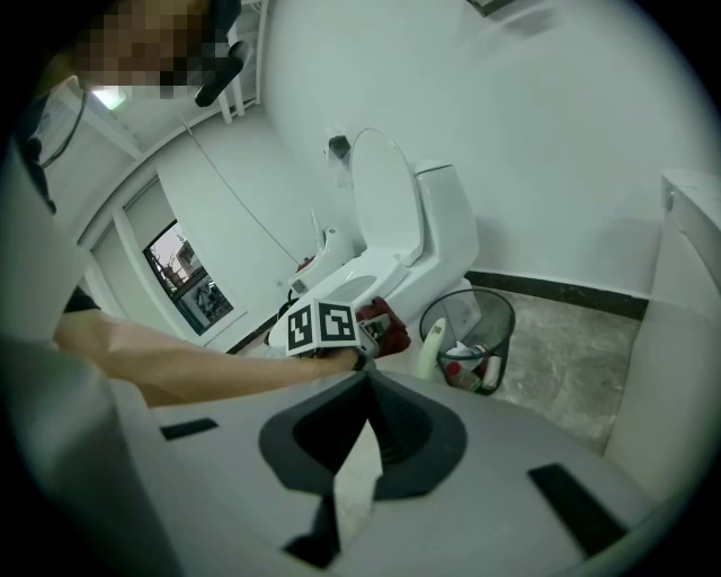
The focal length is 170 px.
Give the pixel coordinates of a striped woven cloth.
not found
